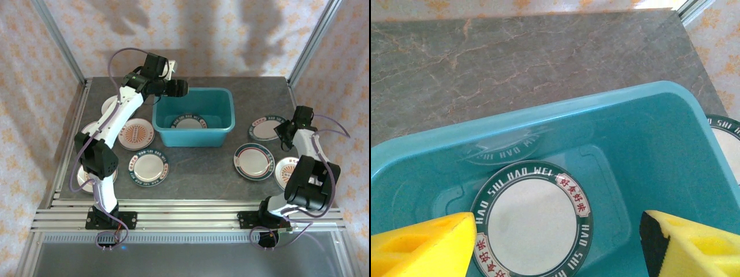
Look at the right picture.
**Less than 300 mm from the camera: is that where the teal-blue rectangular plastic bin at 515,121 is? (Y/N)**
Y

**i need the depth for the matching plate at 532,225**
about 324 mm

**Say the depth of point 728,166.**
about 245 mm

**Can you tell how far point 530,128 is from the camera?**
about 192 mm

**Range to point 405,161?**
about 151 mm

